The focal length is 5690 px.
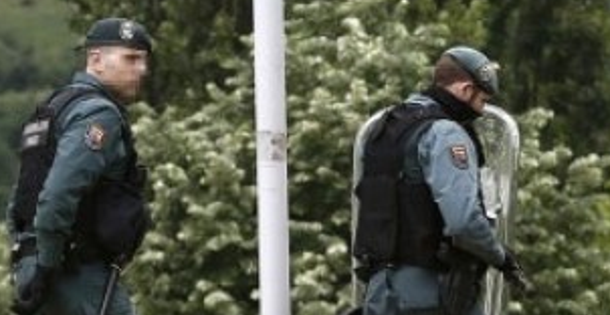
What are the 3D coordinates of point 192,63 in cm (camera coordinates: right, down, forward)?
(-145, -122, 7374)

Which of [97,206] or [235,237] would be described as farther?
[235,237]

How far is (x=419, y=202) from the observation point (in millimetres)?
19006

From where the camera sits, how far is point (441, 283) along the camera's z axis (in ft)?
62.3

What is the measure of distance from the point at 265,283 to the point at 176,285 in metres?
22.9

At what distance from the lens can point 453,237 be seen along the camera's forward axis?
1870 cm

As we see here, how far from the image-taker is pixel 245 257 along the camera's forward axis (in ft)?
138

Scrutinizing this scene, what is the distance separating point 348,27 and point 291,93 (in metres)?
1.47

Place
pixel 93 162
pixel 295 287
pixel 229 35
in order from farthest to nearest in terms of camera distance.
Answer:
pixel 229 35, pixel 295 287, pixel 93 162

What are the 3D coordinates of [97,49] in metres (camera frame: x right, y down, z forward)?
(-0.68, -0.36, 18.80)

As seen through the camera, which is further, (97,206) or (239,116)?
(239,116)

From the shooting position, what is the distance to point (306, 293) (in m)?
41.8

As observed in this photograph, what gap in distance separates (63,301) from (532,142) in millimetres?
28446

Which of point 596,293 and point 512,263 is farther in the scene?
point 596,293

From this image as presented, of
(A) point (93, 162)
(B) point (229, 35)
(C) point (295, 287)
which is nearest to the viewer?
(A) point (93, 162)

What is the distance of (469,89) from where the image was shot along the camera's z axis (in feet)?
63.0

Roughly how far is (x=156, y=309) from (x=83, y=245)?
75.8 ft

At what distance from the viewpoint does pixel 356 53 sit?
44569 mm

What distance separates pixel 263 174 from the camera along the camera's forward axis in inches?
774

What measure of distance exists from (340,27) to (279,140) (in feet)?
94.2

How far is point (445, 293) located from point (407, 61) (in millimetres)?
25940

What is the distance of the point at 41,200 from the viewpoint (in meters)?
18.3

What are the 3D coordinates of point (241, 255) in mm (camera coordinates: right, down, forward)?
(-471, 725, 42156)
